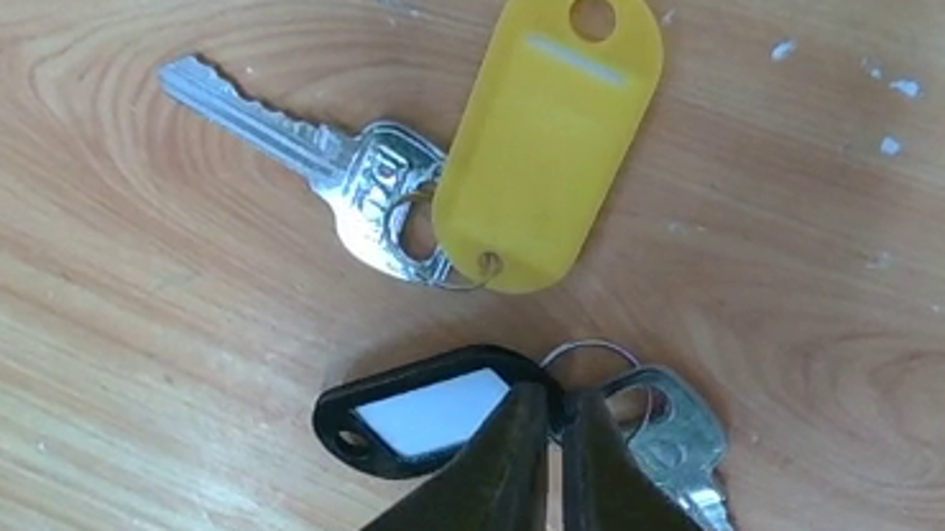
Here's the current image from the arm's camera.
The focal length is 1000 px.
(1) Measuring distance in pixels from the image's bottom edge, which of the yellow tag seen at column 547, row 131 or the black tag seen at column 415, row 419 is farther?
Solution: the yellow tag
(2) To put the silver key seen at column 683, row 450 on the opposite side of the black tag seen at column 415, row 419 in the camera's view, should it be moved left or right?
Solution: left
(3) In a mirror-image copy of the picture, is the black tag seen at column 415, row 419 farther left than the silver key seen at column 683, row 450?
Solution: no
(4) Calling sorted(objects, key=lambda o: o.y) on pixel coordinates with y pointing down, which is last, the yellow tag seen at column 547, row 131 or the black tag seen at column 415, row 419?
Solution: the black tag
